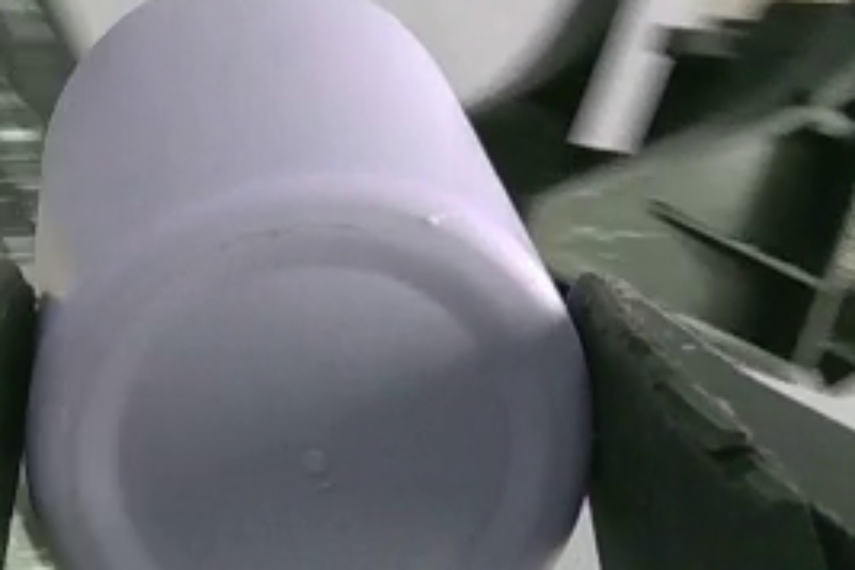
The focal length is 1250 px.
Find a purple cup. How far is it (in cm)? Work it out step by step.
Location: (312, 430)
Endpoints: (42, 329), (580, 354)
Apparent span = sqrt((580 - 42)**2 + (354 - 329)**2) = 539 px
Real span ~ 5.4 cm
Distance from the camera = focal length * real span / apparent span = 1250 * 5.4 / 539 = 12.5 cm
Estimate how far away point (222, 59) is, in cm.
15.8
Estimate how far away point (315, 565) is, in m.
0.13
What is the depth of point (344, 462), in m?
0.13
